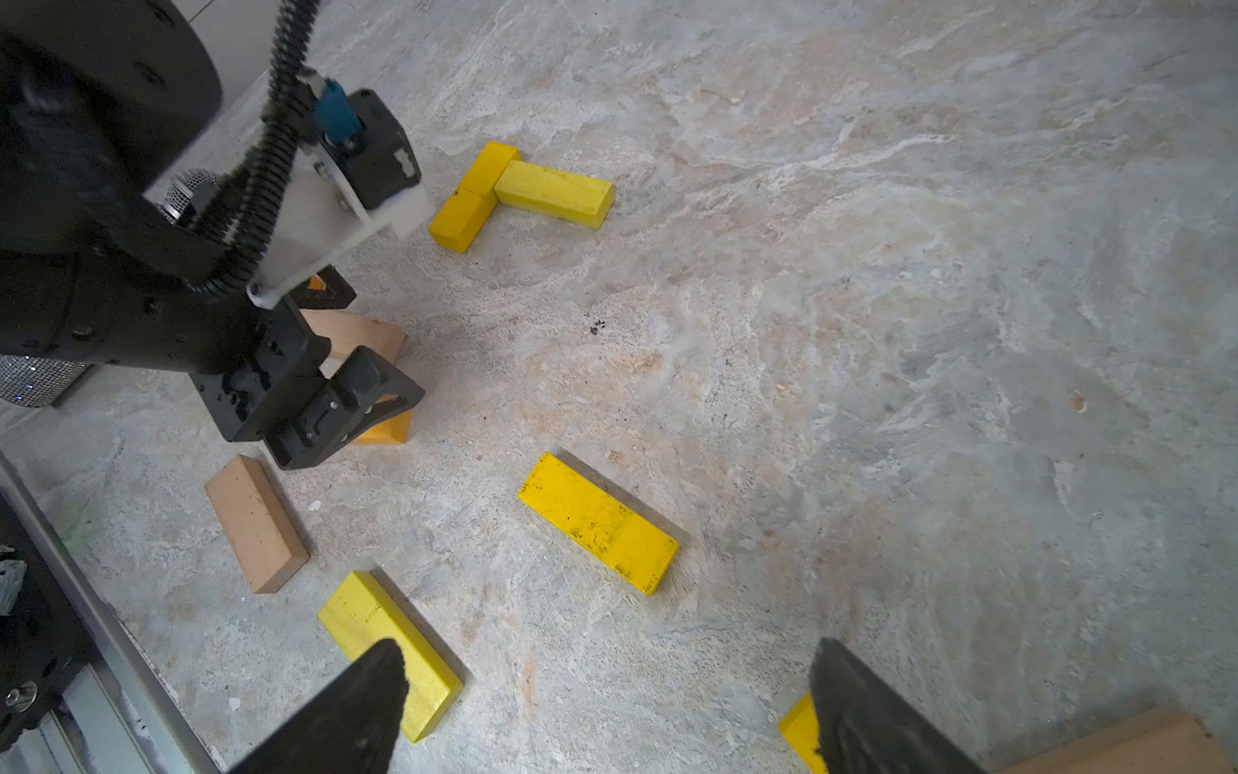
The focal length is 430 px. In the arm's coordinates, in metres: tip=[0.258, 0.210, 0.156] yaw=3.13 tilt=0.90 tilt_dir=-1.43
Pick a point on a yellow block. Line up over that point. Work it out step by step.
Yellow block: pixel (599, 522)
Going straight down, the gripper lands at: (654, 636)
Gap right in the picture ~ -0.028 m
Gap up in the picture ~ 0.053 m
Picture right, in the arm's axes = (cos(yaw), sin(yaw)) = (cos(3.13), sin(3.13)) = (-1.000, 0.012)
Picture up, in the arm's axes = (-sin(yaw), cos(yaw)) = (-0.012, -1.000)
Move = gap right * picture right + gap up * picture up = -0.028 * (-1.000, 0.012) + 0.053 * (-0.012, -1.000) = (0.027, -0.053) m
New position = tip + move = (0.258, 0.210) + (0.027, -0.053) = (0.285, 0.157) m
Distance to move = sqrt(0.027**2 + (-0.053)**2) = 0.059 m
Lined up to begin with (within 0.02 m)? 0.059 >= 0.02, so no
